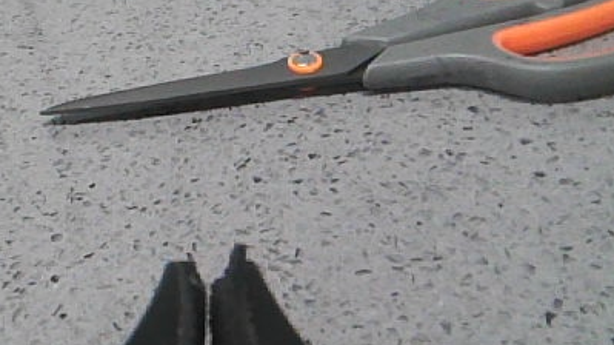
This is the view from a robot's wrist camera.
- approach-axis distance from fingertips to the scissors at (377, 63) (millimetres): 119
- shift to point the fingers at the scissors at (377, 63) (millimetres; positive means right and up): +52, +2
